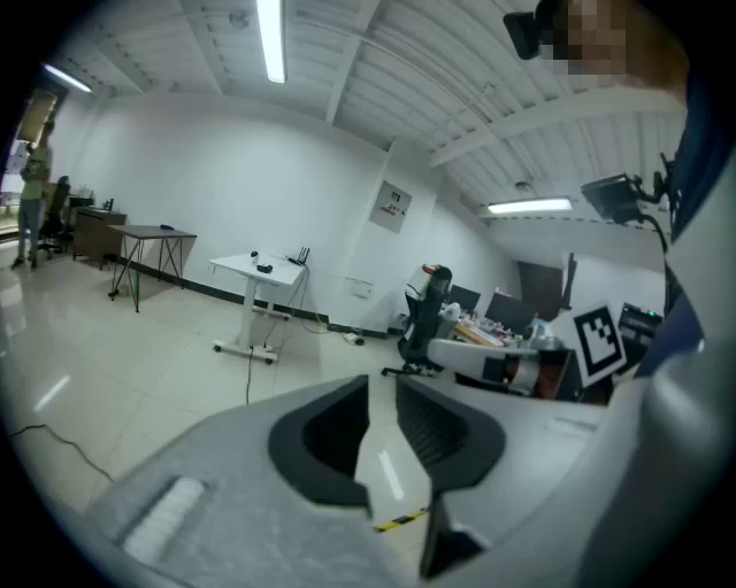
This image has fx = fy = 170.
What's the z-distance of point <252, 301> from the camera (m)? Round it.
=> The camera is 1.10 metres from point <252, 301>.
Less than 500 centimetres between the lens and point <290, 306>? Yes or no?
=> yes
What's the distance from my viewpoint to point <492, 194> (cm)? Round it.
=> It's roughly 229 centimetres from the lens.
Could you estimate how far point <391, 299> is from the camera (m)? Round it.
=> Approximately 2.44 metres.
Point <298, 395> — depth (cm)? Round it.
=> Looks like 8 centimetres.
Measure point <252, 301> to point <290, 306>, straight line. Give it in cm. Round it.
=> Around 105 centimetres.
